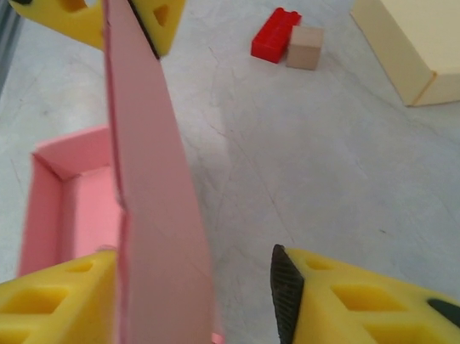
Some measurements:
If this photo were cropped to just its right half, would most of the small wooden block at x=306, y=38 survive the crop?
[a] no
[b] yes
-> b
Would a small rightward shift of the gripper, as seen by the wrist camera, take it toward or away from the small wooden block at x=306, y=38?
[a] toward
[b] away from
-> a
